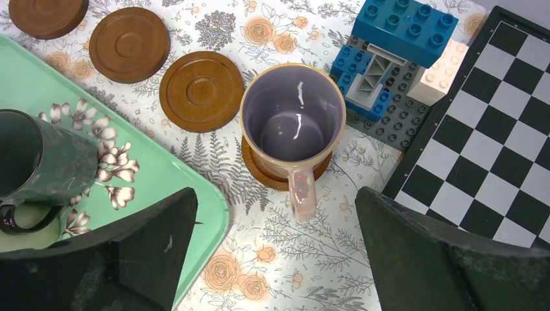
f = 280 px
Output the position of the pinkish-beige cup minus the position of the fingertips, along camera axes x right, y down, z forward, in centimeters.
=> (1.8, -7.7, 16.7)
